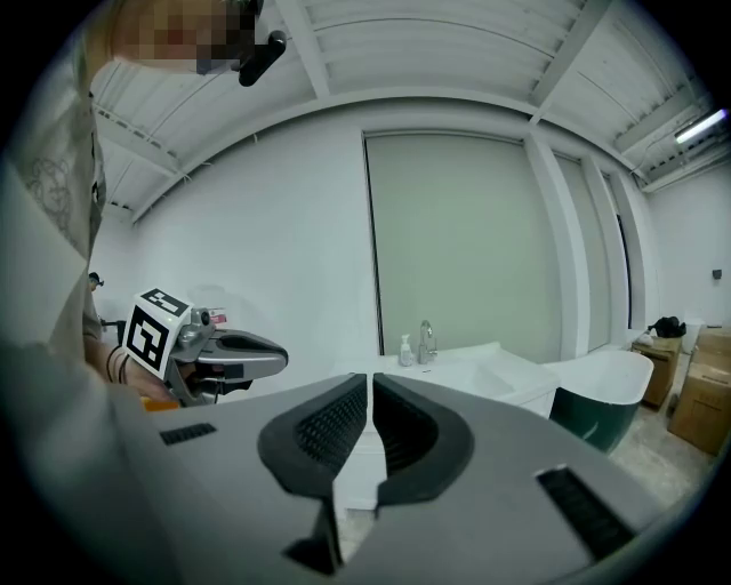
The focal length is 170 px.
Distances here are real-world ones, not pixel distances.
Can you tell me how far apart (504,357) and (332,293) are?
1080mm

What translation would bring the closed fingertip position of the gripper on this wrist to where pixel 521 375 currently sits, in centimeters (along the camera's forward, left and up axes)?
(48.3, -69.8, -32.5)

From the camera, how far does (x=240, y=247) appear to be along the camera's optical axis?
110.5 cm

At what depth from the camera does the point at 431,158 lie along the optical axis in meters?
1.12

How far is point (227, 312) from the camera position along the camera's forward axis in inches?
40.47

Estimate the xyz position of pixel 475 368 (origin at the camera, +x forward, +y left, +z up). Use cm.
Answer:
(81.3, -58.0, -41.6)

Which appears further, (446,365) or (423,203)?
(423,203)

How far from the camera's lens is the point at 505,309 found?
42.27 inches

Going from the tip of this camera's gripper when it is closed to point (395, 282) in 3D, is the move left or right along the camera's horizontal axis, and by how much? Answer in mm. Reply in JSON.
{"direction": "right", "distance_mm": 183}

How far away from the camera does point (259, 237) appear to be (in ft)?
3.57

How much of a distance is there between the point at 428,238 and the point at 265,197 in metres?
1.24

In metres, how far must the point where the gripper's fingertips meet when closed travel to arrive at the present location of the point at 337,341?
0.96

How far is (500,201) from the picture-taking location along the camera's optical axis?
42.57 inches

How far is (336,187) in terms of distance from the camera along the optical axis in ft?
3.42

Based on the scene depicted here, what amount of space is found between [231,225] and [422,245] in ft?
4.86

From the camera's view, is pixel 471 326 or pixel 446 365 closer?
pixel 446 365

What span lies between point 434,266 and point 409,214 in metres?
0.41

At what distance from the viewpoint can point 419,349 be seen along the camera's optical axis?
916 millimetres

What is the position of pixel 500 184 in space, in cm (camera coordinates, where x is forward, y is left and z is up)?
(108.1, -107.9, 88.4)

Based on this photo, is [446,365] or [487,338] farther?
[487,338]

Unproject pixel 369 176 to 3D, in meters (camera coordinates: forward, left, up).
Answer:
(1.163, -0.001, 0.872)

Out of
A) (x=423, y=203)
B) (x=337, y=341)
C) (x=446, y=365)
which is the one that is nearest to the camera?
(x=446, y=365)

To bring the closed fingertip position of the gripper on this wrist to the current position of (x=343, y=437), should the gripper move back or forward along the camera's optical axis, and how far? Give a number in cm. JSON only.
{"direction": "back", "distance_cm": 3.5}

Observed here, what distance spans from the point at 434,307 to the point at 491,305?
0.44 meters

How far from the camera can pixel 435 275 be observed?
111.8 cm

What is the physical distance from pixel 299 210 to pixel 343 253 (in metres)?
0.44

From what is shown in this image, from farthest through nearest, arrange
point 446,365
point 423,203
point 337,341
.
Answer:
point 423,203 → point 337,341 → point 446,365
